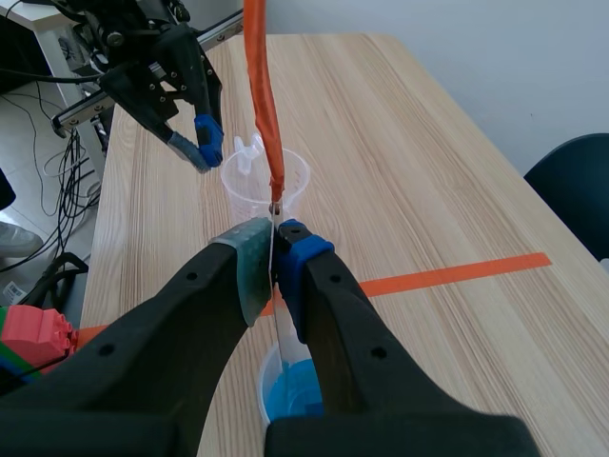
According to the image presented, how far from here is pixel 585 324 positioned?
0.40 metres

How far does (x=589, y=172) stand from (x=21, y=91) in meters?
2.31

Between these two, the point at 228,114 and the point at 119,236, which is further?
the point at 228,114

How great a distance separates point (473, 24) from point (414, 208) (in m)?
0.58

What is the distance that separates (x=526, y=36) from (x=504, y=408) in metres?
0.76

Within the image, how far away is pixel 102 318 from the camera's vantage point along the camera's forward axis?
370mm

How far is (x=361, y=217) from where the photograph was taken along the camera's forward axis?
0.48m

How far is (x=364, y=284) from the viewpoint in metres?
0.42

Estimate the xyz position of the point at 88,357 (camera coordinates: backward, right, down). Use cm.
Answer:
(-6.2, -3.7, 2.2)

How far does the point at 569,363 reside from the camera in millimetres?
373

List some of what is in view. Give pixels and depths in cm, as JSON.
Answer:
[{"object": "pale floor", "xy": [21, 144], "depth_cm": 156.1}]

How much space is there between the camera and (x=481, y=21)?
81.0cm

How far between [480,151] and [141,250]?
51.8 centimetres

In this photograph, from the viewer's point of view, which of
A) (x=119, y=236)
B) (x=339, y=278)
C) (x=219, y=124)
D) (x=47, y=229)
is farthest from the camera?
(x=47, y=229)

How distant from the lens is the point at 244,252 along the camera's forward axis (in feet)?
0.34

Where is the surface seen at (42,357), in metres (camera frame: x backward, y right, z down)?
(-0.328, -0.240, 0.117)

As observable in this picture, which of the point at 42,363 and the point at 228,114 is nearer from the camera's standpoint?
the point at 42,363

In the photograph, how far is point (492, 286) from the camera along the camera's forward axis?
0.43 m
